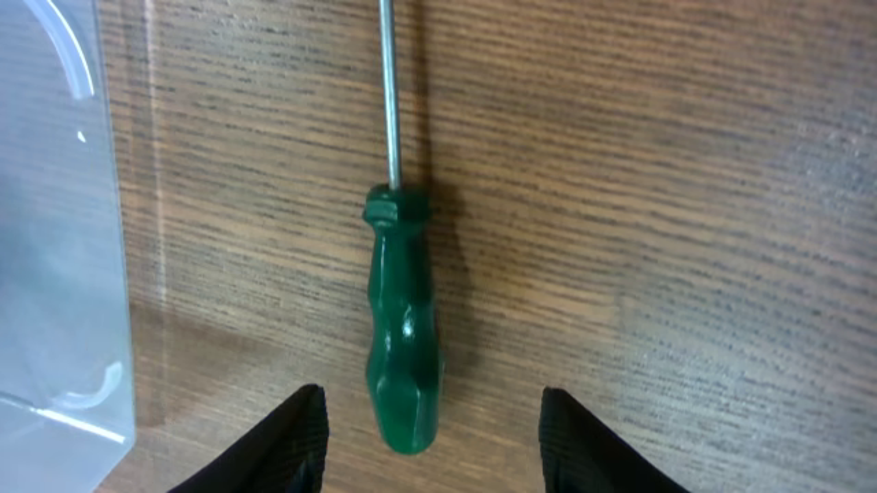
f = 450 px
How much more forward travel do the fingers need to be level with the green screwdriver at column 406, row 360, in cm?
1.3
